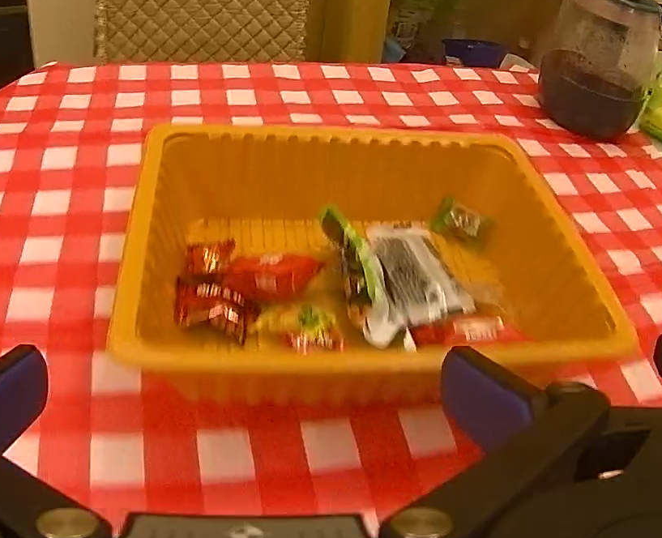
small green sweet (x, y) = (463,223)
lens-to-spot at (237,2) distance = 43.9 inches
